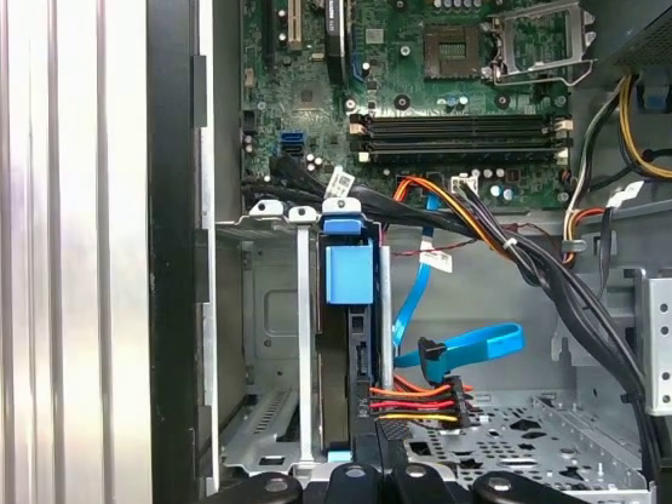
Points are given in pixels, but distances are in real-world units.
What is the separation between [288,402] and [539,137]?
26.0cm

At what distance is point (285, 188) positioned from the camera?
311mm

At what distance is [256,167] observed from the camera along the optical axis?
14.21 inches

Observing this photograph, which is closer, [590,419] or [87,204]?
[590,419]

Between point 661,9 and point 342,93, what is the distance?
0.20 metres

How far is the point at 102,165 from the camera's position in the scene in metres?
0.39

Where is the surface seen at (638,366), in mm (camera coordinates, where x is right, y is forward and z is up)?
(154, 238, -58)

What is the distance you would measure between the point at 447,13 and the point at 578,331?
250 millimetres

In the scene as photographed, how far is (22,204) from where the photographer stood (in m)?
0.39

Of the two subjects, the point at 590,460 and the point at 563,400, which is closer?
the point at 590,460

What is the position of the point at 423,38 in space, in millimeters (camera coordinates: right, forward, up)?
(65, 358, 160)

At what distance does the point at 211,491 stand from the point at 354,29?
31.5 cm

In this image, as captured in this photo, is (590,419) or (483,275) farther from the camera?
(483,275)

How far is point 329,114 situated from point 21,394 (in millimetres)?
330

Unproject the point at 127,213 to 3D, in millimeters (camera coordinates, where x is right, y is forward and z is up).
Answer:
(-166, 385, 30)

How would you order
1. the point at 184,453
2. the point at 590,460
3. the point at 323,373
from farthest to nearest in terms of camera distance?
the point at 590,460
the point at 323,373
the point at 184,453

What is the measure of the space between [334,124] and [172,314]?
21.0 centimetres

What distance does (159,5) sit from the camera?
0.20 metres

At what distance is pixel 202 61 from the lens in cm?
21.0

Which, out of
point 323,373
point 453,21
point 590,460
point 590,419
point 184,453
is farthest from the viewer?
point 453,21

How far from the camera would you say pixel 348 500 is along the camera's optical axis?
0.325 ft

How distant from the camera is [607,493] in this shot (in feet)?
0.66

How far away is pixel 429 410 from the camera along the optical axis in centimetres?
21.9
